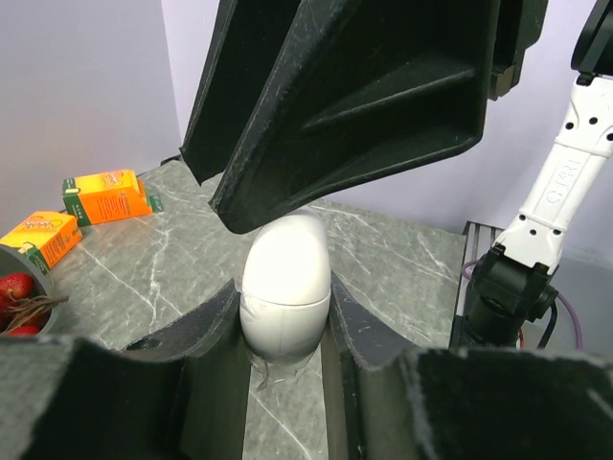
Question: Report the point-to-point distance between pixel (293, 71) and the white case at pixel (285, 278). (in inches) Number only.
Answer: 1.9

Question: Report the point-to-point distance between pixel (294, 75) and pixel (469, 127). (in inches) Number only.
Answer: 2.2

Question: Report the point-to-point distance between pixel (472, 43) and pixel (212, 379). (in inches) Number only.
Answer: 3.8

